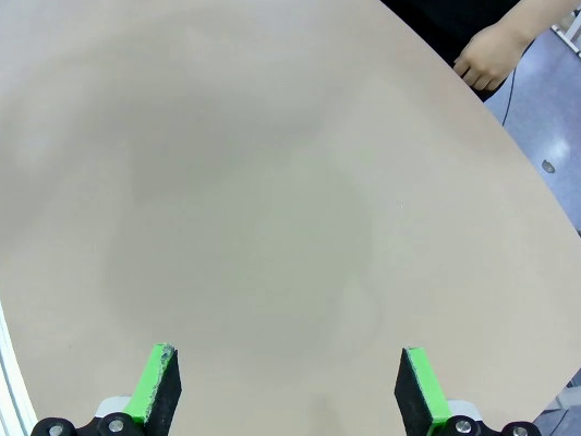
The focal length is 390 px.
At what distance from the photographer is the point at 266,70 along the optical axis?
43.9 cm

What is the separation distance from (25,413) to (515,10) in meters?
0.923

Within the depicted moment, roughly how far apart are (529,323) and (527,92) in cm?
207.6

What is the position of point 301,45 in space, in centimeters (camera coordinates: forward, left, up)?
(46.7, -1.5, 22.0)

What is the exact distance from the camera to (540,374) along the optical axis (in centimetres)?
31.7

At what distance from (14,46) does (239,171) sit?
0.419 metres

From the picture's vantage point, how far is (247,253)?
0.339 m

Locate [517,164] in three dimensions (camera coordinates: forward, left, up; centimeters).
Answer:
(42.7, -28.1, 7.1)

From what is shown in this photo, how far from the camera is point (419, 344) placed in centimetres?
32.0

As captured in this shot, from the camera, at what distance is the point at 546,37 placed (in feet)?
7.297

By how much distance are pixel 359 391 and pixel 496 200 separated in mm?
260

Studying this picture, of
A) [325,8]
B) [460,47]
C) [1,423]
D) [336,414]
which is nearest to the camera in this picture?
[336,414]

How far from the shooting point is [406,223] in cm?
37.0

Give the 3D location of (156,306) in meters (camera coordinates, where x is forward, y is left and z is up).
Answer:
(0.309, 0.112, -0.074)

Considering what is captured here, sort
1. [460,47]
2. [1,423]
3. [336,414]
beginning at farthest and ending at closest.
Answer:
1. [460,47]
2. [1,423]
3. [336,414]

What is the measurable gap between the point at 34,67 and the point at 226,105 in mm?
283

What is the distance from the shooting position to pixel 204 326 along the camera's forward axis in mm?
307

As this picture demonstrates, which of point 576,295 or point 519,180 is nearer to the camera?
point 576,295

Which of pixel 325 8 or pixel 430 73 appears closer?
pixel 430 73

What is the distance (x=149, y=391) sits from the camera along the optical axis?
0.098m

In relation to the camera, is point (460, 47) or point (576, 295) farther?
point (460, 47)

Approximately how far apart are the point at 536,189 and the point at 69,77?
1.939 feet

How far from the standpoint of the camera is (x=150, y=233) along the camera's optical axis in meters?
0.337
